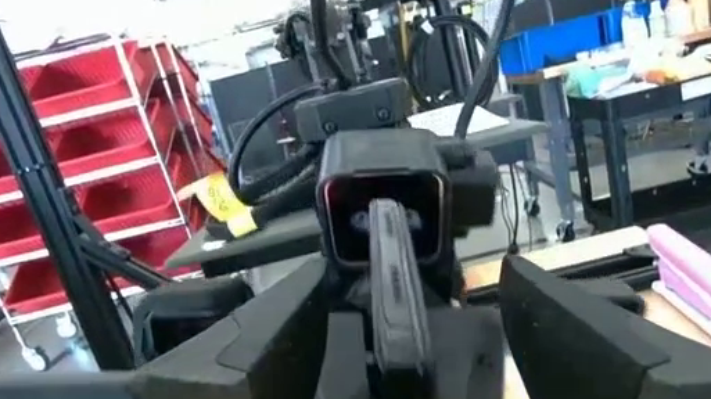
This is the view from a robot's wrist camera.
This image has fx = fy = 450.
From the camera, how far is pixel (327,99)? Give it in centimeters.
About 23.4 centimeters.
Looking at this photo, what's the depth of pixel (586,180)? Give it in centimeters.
About 248.8 centimeters.
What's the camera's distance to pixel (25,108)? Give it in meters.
About 0.514 meters.
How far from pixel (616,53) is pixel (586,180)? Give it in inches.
About 27.2 inches.
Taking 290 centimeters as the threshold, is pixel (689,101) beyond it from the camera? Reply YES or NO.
NO.
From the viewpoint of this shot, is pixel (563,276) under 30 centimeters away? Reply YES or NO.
NO.
